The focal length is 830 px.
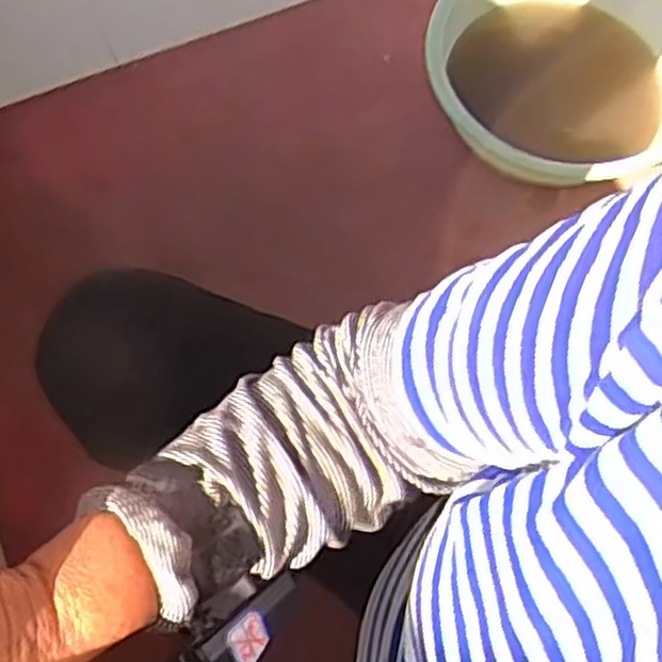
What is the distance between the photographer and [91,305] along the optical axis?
592 millimetres

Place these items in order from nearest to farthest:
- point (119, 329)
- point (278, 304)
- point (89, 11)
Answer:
point (119, 329) < point (278, 304) < point (89, 11)

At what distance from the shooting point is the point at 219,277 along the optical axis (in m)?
1.18

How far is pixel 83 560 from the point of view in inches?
12.87

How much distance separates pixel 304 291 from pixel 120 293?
62.8 centimetres

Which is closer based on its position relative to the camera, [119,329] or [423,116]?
[119,329]

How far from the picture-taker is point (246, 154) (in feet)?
4.09

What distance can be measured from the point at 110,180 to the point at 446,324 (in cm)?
87.7

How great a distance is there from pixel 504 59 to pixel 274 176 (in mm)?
376

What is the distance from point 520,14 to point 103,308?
90.6cm

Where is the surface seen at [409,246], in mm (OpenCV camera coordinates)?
(110, -119, 1233)

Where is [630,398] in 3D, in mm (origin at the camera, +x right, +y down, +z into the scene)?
(97, 23, 283)

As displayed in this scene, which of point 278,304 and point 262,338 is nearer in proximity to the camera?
point 262,338

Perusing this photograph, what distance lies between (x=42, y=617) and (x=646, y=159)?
1.01 metres

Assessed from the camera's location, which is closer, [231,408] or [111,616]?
[111,616]

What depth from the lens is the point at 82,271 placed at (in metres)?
1.08

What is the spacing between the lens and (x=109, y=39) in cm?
157.3

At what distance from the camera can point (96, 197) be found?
111.7cm

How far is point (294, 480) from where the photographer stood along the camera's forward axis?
37.9cm

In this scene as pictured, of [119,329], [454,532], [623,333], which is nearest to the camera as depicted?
[623,333]

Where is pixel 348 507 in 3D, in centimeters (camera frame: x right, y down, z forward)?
(0.8, 8.7, 40.4)

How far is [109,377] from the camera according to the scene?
612 mm

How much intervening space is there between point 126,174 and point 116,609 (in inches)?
36.59
